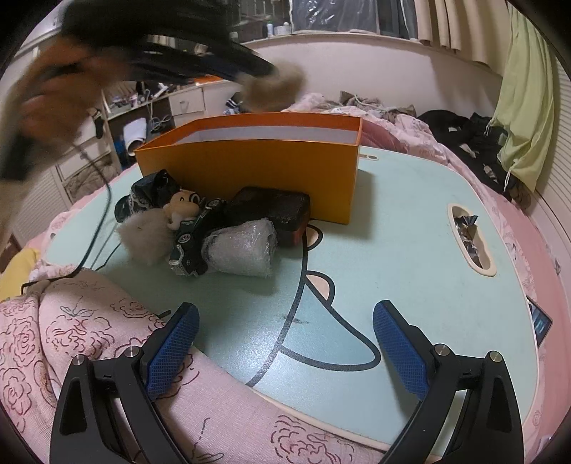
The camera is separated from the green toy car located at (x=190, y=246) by 15.0 centimeters.
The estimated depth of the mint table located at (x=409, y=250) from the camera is 17.1 centimeters.
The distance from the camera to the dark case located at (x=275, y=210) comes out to 17.3 centimeters.
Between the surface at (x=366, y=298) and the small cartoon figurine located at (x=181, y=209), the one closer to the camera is the surface at (x=366, y=298).
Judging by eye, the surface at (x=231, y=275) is 17.0 centimeters from the camera.
